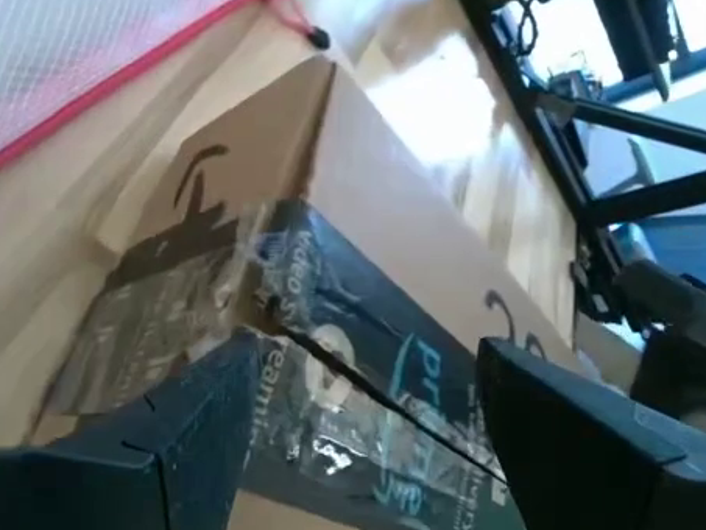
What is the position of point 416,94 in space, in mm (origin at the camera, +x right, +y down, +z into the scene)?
(55, -151, 456)

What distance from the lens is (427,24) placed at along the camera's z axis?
1.668 feet

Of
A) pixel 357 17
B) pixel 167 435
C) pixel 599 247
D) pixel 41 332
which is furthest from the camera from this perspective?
pixel 599 247

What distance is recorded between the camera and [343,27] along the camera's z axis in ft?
1.247

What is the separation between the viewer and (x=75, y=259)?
18.5 cm

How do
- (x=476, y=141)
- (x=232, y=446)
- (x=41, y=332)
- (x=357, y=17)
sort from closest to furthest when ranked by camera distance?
(x=232, y=446)
(x=41, y=332)
(x=357, y=17)
(x=476, y=141)

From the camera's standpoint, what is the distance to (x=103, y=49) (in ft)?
0.700

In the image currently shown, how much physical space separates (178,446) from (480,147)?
20.91 inches

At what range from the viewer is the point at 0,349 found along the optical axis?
0.519 ft

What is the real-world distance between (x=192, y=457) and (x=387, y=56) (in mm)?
414

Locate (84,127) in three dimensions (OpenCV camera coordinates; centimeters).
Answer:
(-11.1, -5.7, 19.9)

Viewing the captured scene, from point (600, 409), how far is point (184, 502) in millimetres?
58

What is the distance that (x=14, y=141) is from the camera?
176 millimetres

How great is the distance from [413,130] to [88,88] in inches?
11.24

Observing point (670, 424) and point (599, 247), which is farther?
point (599, 247)

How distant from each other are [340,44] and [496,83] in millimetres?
323

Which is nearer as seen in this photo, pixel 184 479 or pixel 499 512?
pixel 184 479

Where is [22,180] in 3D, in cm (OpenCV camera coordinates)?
(-12.2, -3.1, 17.5)

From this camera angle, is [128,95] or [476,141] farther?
[476,141]

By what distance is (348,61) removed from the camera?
0.375 metres

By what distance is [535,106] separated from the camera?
66.8cm

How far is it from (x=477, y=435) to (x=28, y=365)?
6.12 inches

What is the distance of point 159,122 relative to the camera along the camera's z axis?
9.01 inches
